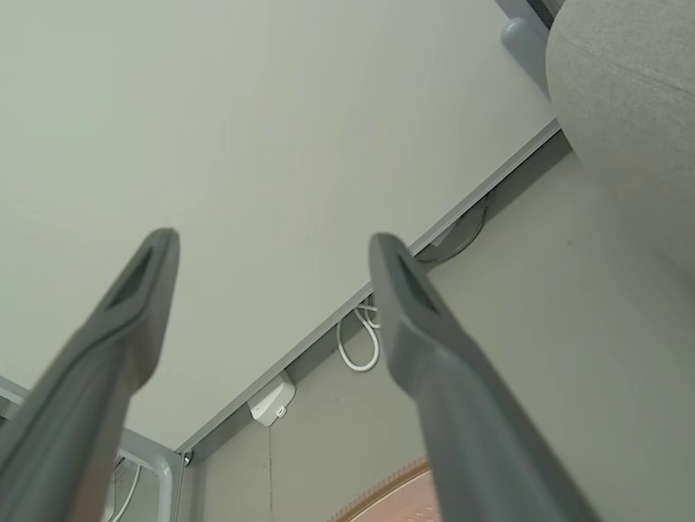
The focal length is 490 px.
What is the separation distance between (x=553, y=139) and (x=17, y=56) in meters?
0.80

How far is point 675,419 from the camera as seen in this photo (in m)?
0.51

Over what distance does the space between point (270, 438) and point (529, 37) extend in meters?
0.78

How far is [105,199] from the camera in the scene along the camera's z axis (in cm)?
65.0

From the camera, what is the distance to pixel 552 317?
0.66 metres

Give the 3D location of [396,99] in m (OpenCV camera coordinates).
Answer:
(0.067, -0.223, 0.661)

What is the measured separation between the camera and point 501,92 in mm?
689

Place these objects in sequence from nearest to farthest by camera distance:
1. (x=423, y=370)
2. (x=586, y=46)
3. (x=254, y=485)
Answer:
(x=423, y=370) → (x=586, y=46) → (x=254, y=485)

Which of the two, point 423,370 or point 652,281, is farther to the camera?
point 652,281

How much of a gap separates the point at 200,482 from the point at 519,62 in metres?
0.95

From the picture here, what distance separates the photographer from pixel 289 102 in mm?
630

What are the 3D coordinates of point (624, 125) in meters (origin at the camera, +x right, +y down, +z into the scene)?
(0.177, -0.088, 0.327)

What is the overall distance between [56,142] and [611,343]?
72.9cm

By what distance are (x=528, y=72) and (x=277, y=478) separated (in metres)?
0.74

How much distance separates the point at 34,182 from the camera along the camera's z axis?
0.61 metres

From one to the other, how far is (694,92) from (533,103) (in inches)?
18.47

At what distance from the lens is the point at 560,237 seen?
714mm

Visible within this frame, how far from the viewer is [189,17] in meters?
0.55

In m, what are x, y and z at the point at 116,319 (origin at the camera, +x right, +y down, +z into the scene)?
(-0.038, 0.010, 0.077)

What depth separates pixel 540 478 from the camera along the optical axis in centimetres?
6.3

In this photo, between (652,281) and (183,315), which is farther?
(183,315)

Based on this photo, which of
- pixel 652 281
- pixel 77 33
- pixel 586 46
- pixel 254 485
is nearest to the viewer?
pixel 586 46

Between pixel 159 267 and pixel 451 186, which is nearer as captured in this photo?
pixel 159 267
